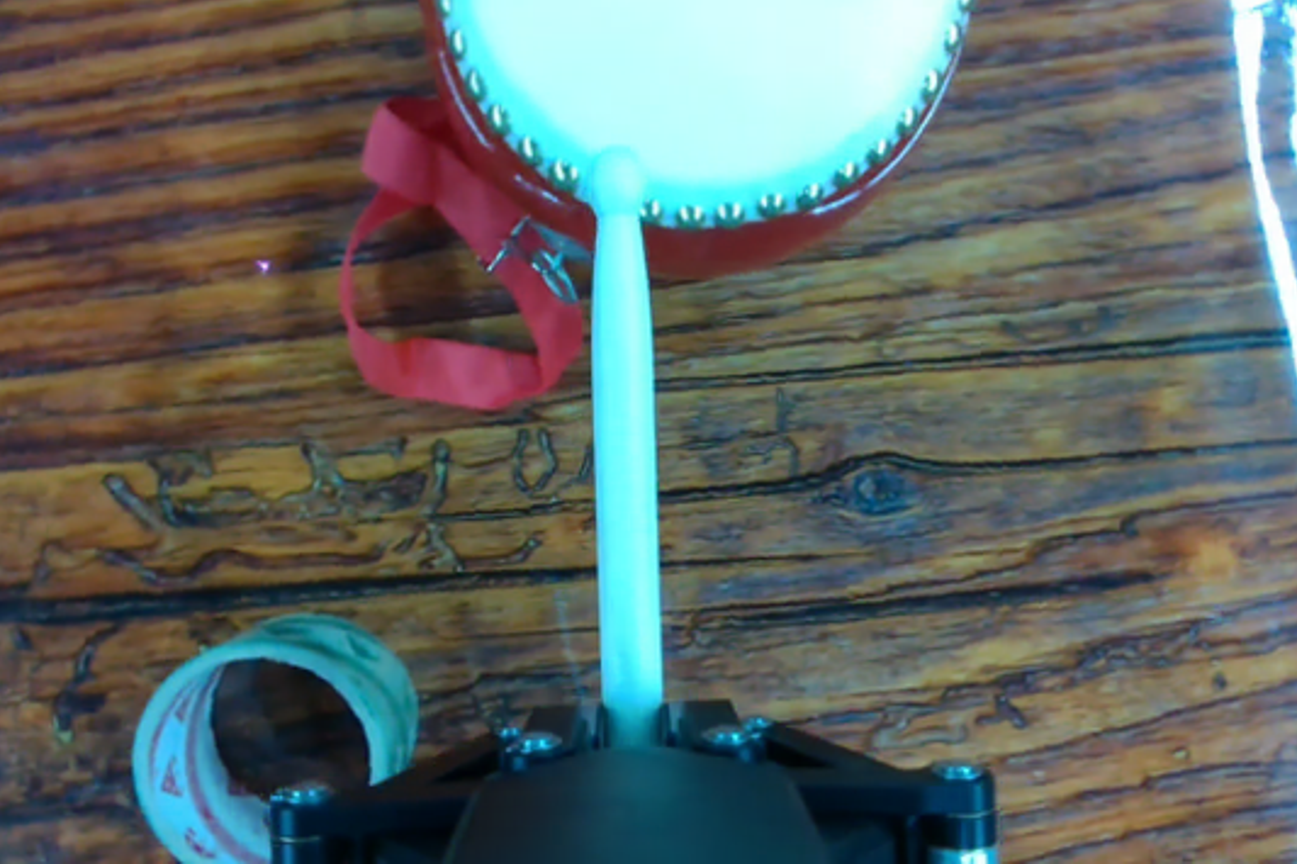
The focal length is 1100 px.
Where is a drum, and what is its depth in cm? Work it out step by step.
Pixel: (762, 88)
Edge pixels: (458, 132), (918, 132)
Apparent size = 918 − 458 = 460 px
Real size ≈ 15.1 cm
Distance = focal length × real size / apparent size = 1100 × 15.1 / 460 = 36.1 cm
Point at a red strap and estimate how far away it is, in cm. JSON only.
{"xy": [448, 373], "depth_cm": 45.4}
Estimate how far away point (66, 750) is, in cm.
47.5
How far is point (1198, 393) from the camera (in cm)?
45.4
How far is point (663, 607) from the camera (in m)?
0.467
